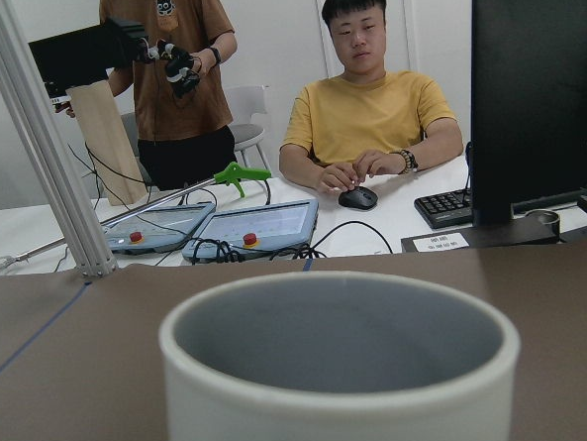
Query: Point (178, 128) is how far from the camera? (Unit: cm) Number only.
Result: 180
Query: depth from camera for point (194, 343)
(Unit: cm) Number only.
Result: 14
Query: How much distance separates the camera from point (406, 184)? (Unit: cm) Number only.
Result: 119
